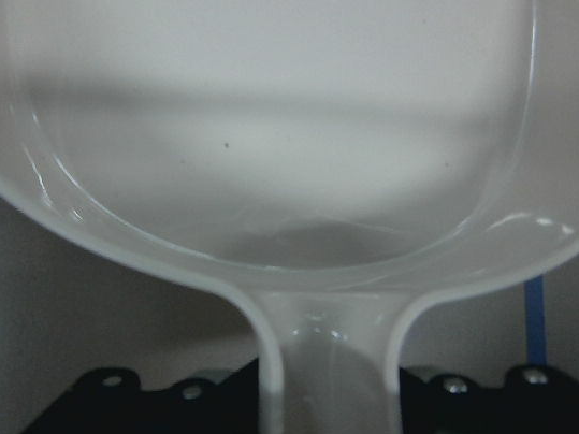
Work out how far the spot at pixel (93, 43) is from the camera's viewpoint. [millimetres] 191 millimetres.
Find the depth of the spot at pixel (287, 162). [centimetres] 20.4 centimetres.
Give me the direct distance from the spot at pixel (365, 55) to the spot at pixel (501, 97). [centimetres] 6.3 centimetres.
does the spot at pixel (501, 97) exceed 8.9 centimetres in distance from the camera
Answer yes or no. Yes.
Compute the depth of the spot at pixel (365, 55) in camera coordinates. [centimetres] 21.4 centimetres.
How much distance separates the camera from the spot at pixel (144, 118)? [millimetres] 195 millimetres.
